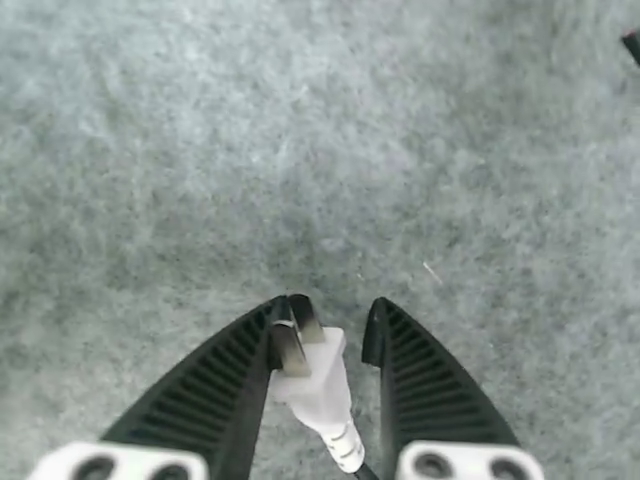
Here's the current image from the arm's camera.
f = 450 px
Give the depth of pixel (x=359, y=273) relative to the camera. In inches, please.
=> About 5.2 inches.
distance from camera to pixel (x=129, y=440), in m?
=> About 0.080 metres.
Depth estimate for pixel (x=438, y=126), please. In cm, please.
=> About 12.7 centimetres.
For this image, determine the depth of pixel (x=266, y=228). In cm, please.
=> About 12.9 centimetres.
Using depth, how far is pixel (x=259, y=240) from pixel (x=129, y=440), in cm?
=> About 6.2 centimetres.
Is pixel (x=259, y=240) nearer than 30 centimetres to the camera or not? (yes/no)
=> Yes.
